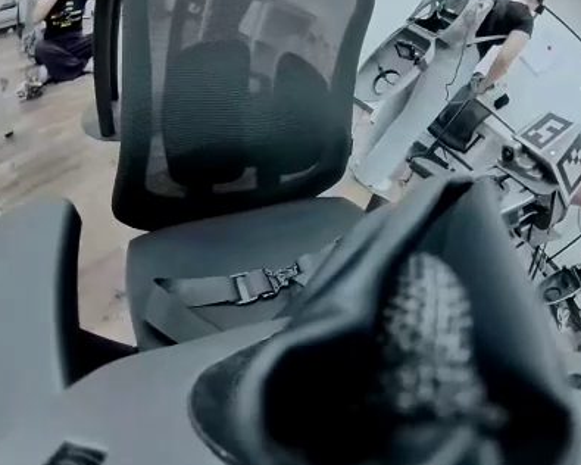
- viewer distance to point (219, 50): 27.5 cm
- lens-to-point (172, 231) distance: 37.1 cm
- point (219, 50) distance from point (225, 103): 8.3 cm
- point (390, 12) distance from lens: 152.2 cm
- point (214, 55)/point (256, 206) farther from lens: Point (256, 206)
